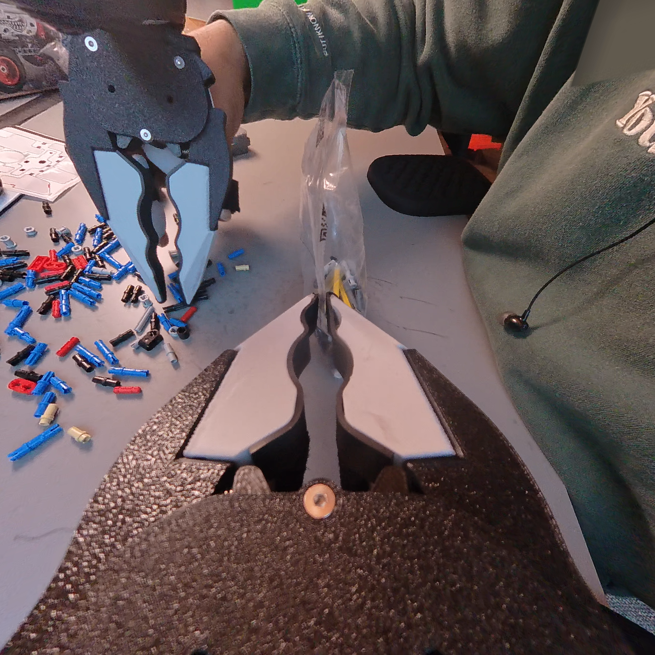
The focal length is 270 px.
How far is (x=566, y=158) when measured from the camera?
20.1cm

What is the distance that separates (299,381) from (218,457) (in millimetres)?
145

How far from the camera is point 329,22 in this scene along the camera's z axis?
23.3cm

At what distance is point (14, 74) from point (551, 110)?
62.8cm

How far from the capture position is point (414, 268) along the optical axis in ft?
0.977

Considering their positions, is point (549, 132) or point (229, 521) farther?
point (549, 132)

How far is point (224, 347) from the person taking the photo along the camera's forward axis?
215 millimetres

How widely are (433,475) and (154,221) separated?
0.249 m

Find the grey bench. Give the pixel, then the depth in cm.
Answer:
[407, 254], 30.9 cm

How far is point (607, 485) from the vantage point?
0.171 metres

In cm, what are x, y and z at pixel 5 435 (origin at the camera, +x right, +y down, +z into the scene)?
(-19.0, 6.4, 16.2)

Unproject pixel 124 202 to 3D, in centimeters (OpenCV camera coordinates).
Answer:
(-13.4, -8.3, 18.2)

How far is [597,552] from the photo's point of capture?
181 millimetres

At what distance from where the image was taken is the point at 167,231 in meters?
0.278

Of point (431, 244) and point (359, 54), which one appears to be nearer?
point (359, 54)

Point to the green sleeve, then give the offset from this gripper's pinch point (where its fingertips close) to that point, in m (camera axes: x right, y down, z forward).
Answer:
(407, 60), offset (0.080, -0.252, 0.122)

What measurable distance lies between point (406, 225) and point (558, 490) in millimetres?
289

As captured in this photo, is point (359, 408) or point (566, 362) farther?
point (566, 362)

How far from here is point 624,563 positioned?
171 millimetres
